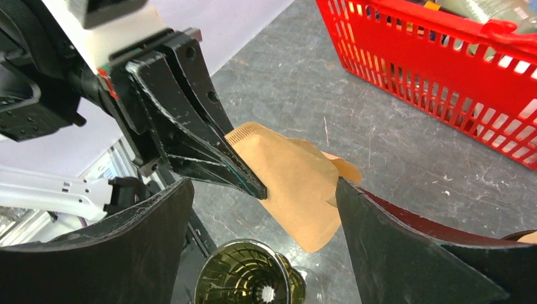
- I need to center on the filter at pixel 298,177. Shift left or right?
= right
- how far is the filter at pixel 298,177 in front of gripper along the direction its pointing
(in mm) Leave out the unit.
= 27
